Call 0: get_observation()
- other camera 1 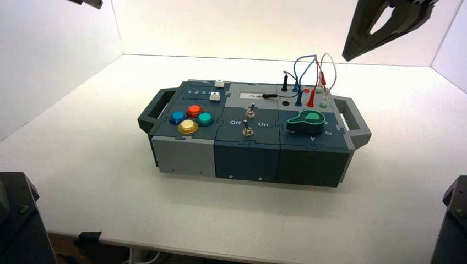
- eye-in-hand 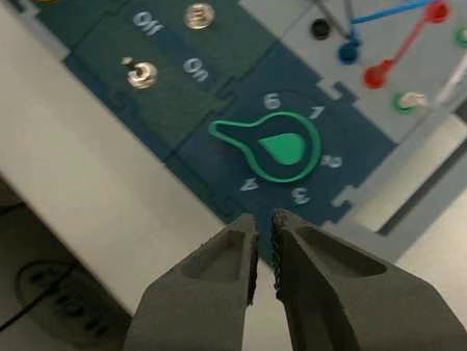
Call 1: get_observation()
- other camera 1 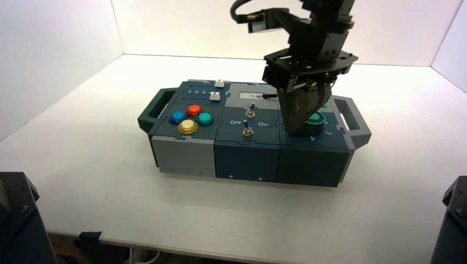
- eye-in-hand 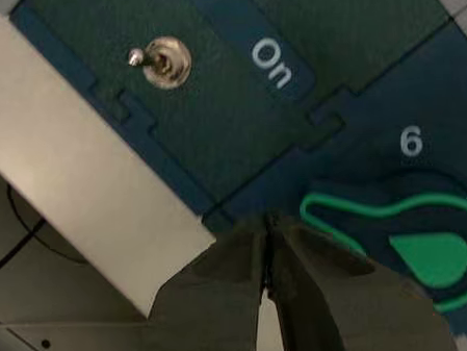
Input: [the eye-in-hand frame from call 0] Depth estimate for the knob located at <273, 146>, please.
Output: Close to 25.6 cm.
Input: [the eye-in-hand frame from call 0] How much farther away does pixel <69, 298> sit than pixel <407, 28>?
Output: I'd say 41.2 cm.
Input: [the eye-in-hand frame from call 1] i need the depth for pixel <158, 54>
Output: Maybe 14.5 cm.
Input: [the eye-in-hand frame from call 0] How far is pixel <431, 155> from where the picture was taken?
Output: 34.1 cm from the camera.
